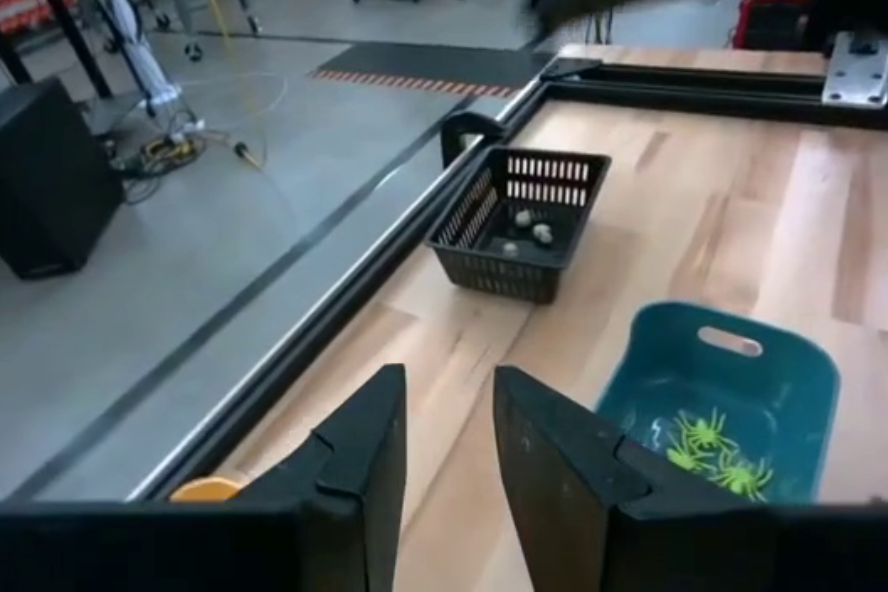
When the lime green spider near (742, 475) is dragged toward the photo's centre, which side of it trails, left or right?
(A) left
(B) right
B

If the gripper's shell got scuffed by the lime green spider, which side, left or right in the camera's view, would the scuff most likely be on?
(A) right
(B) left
A

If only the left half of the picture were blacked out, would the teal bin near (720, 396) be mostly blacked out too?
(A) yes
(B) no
B

